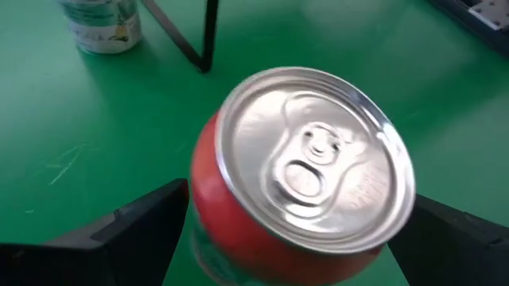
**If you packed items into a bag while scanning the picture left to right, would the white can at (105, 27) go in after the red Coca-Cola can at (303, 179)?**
no

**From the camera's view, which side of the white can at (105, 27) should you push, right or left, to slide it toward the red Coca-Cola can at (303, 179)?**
left

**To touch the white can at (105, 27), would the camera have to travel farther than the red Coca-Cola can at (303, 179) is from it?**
yes

